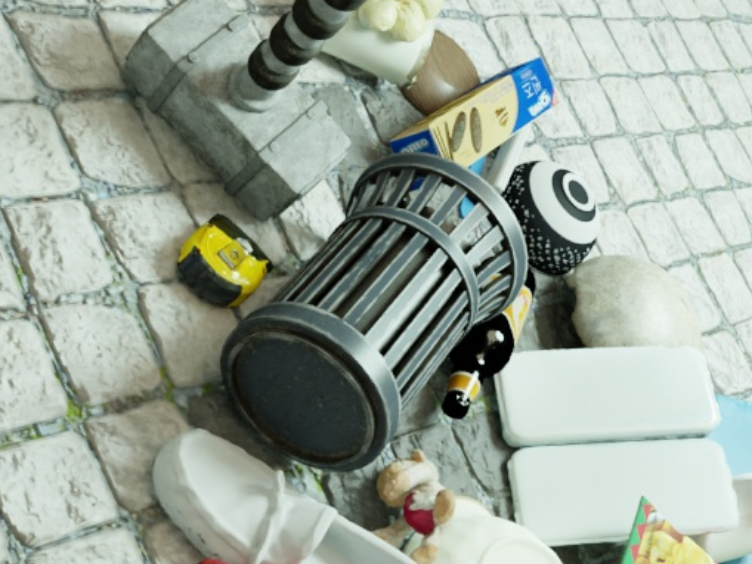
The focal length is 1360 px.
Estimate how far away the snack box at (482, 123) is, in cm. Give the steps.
Opposite edges: (393, 153), (544, 61)
Real size ≈ 17.2 cm
Apparent size = sqrt((544 - 393)^2 + (153 - 61)^2) = 177 px
Depth = focal length * real size / apparent size = 1360 * 17.2 / 177 = 132.2 cm
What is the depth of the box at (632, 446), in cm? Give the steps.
Opposite edges: (507, 473), (733, 475)
Real size ≈ 20.3 cm
Apparent size = sqrt((733 - 507)^2 + (475 - 473)^2) = 226 px
Depth = focal length * real size / apparent size = 1360 * 20.3 / 226 = 122.2 cm
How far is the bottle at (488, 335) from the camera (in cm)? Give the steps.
Opposite edges: (536, 285), (441, 406)
Real size ≈ 13.6 cm
Apparent size = sqrt((536 - 441)^2 + (406 - 285)^2) = 154 px
Depth = focal length * real size / apparent size = 1360 * 13.6 / 154 = 120.1 cm
